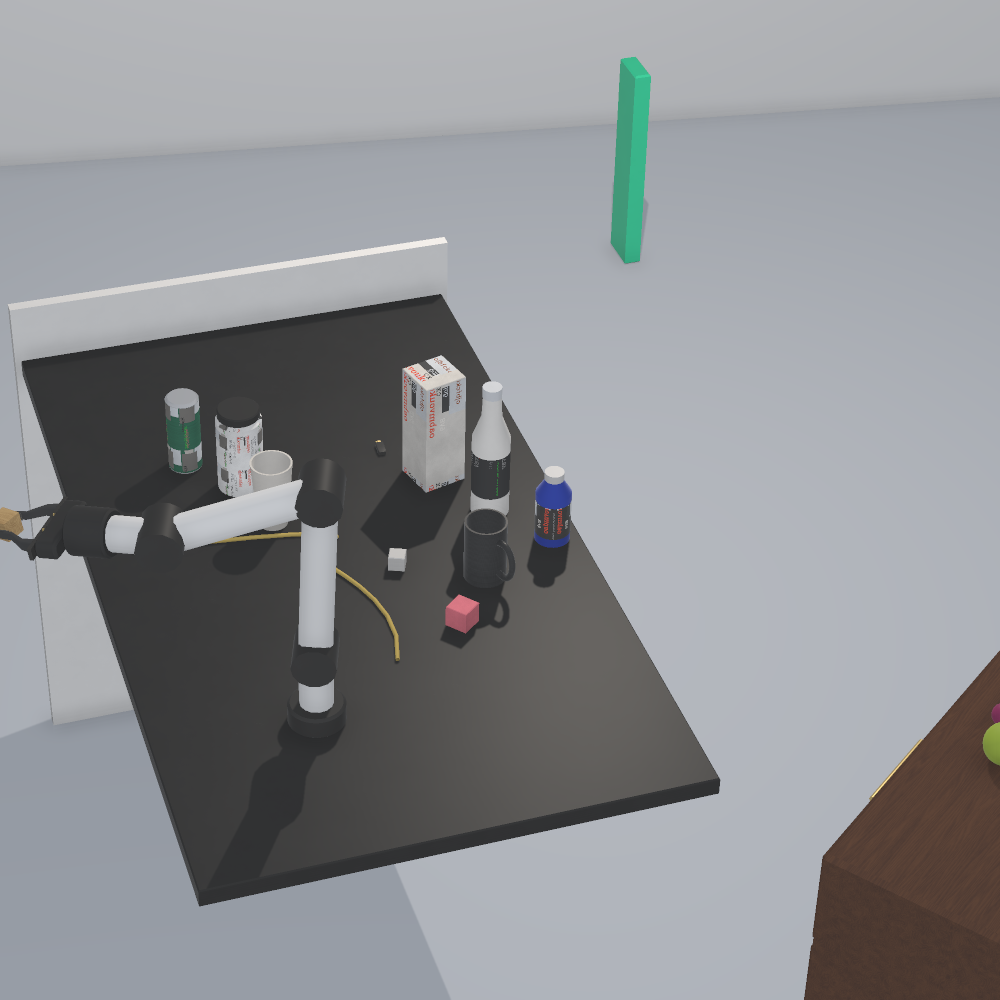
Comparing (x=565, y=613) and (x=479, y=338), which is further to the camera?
(x=479, y=338)

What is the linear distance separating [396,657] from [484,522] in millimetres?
274

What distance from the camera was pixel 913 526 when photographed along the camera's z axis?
5.509 m

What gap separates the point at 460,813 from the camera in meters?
3.632

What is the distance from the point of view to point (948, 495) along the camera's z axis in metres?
5.597

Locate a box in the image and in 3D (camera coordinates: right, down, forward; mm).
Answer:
(433, 423), at (-103, -118, 4137)

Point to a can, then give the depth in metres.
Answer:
[183,430], 4.180 metres

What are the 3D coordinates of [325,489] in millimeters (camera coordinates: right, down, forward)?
(-228, -14, 3492)

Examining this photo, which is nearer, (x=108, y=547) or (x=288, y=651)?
(x=108, y=547)

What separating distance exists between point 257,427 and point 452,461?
315 mm

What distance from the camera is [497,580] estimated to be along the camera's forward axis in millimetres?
4021

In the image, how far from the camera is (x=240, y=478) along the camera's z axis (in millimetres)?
4158

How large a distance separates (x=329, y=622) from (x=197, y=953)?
1.090m

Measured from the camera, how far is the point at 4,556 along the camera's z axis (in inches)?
211.25

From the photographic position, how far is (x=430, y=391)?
161.30 inches

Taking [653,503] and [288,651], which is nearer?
[288,651]

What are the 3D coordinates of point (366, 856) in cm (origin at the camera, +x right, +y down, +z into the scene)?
(-17.8, 47.5, 356.6)

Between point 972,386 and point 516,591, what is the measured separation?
2.196 meters

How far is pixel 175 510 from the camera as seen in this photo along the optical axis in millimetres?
3508
